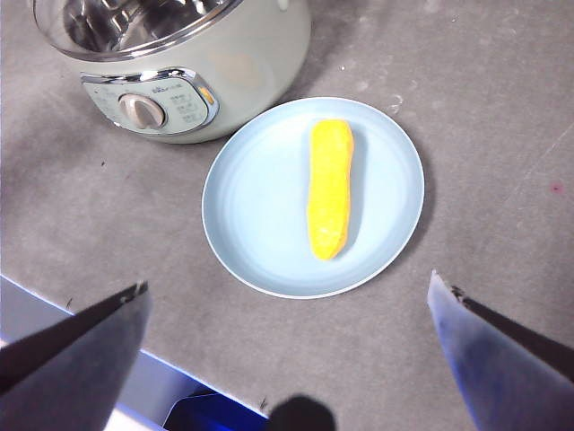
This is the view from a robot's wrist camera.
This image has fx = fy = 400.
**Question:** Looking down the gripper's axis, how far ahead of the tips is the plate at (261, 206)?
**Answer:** Something like 24.6 centimetres.

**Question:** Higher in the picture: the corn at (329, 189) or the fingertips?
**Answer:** The corn at (329, 189) is higher in the picture.

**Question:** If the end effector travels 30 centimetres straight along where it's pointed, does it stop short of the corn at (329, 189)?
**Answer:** no

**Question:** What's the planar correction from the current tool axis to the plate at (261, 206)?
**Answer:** The gripper should go 3.0 centimetres left and 6.0 centimetres down.

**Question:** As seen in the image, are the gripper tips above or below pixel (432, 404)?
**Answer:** The gripper tips appear above pixel (432, 404) in the image.

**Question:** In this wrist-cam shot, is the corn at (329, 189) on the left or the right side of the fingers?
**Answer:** Hmm, right.

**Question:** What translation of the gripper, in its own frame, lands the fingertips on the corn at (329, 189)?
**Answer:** The fingertips will meet the corn at (329, 189) after a gripper-frame move of 3.1 centimetres right, 3.1 centimetres down and 21.0 centimetres forward.

